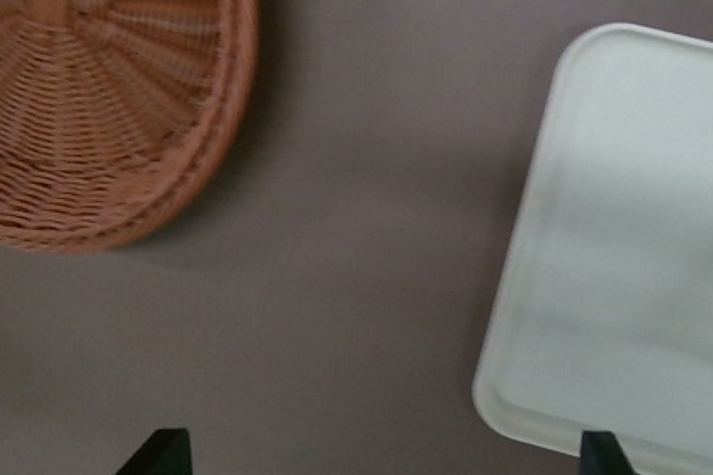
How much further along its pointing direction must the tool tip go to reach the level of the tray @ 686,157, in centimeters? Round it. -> 22 centimeters
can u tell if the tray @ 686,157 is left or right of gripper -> right
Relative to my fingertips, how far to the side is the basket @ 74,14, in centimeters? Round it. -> left 21 centimeters
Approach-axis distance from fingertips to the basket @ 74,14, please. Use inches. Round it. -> 10 inches
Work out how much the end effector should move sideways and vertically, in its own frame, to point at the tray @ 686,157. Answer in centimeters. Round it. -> right 15 centimeters, then up 6 centimeters
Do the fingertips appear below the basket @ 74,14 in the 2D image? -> yes
